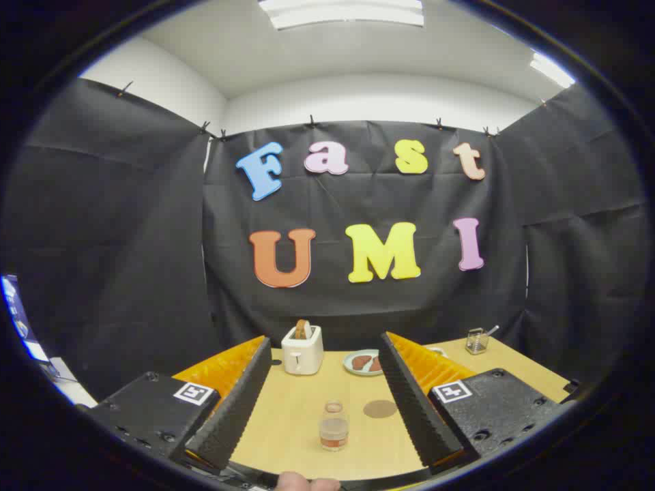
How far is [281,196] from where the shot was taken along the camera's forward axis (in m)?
1.106

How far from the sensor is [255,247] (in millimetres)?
1052

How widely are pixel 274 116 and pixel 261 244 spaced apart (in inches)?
52.51

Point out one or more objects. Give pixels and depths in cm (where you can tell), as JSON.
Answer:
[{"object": "toaster", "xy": [303, 349], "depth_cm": 67.9}, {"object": "plate", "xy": [348, 365], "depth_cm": 73.9}, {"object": "black cloth wall", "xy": [358, 300], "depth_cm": 98.8}, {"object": "ceiling lights", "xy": [340, 12]}, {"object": "tabletop", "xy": [290, 416], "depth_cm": 42.2}, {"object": "bottle", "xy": [334, 426]}]

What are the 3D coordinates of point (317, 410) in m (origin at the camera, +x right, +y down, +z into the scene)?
(-0.025, 0.522, 0.456)

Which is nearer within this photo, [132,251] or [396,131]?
[132,251]

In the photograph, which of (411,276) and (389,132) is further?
(389,132)

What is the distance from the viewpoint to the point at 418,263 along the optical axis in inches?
39.82

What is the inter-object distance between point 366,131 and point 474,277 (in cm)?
111.6

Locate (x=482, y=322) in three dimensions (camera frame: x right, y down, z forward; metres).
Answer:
(0.846, 0.466, 0.934)

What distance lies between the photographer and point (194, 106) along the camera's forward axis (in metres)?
1.364

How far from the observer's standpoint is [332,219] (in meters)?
1.072

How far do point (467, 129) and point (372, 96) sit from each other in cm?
76.9

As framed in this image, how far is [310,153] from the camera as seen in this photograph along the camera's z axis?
1147 millimetres

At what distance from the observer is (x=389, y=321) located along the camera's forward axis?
960 mm

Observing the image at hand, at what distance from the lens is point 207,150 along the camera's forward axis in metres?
1.144

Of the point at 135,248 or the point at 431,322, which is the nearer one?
the point at 135,248

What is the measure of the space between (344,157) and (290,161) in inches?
11.46
